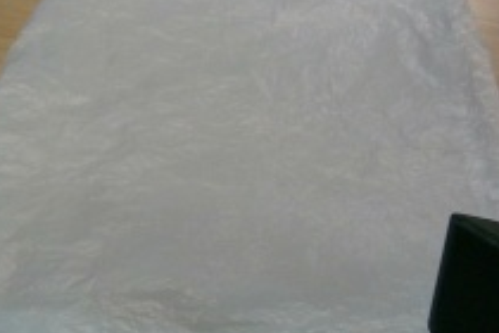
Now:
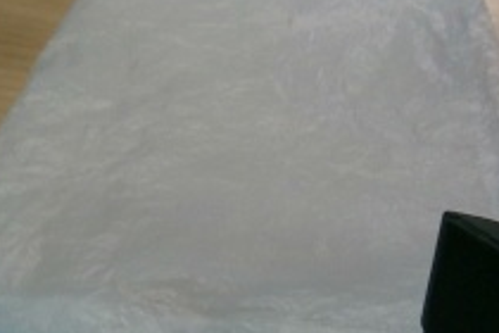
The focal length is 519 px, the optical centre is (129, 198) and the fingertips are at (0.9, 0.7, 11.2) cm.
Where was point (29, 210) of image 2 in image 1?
[3, 213]
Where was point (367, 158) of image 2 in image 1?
[354, 161]
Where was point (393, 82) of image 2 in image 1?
[378, 82]
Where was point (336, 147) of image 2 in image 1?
[323, 149]
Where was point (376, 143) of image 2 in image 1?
[363, 146]
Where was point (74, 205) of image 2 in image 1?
[51, 209]
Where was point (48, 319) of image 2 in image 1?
out of view
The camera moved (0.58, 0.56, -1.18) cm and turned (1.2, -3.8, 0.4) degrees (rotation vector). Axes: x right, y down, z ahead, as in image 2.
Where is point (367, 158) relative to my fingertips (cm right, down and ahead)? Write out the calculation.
In image 1: (354, 161)
Lens distortion: small
Corrected for the turn = (354, 161) rotated by (-1.2, 3.8, -0.4) degrees = (396, 169)
Disparity in x = 396 - 367 = 29 px
Pixels from centre = 396 - 129 = 267 px
Depth = (focal length · move right - pixels from centre · move ahead) / disparity = (519 · 0.58 - 267 · (-1.18)) / 29 = (301.02 - (-315.06)) / 29 = 616.08 / 29 = 21.2 cm
Right of the camera = (x - centre x) · depth / focal length = (367 - 129) · 21.2 / 519 = 9.7 cm
Down from the camera = (y - centre y) · depth / focal length = (158 - 198) · 21.2 / 519 = -1.6 cm
Offset = (right, down, depth) - fingertips = (9.7, -1.6, 21.2) - (0.9, 0.7, 11.2) = (8.8, -2.3, 10.0) cm
Between the fingers? no
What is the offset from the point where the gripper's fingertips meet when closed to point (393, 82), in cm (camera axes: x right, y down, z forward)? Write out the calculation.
In image 1: (378, 82)
Lens distortion: small
Corrected for the turn = (378, 82) rotated by (-1.2, 3.8, -0.4) degrees = (420, 88)
Disparity in x = 420 - 393 = 27 px
Pixels from centre = 420 - 129 = 291 px
Depth = (focal length · move right - pixels from centre · move ahead) / disparity = (519 · 0.58 - 291 · (-1.18)) / 27 = (301.02 - (-343.38)) / 27 = 644.4 / 27 = 23.9 cm
Right of the camera ≈ 12.3 cm
Down from the camera ≈ -5.4 cm
Offset = (right, down, depth) - fingertips = (12.3, -5.4, 23.9) - (0.9, 0.7, 11.2) = (11.4, -6.1, 12.7) cm
Between the fingers? no
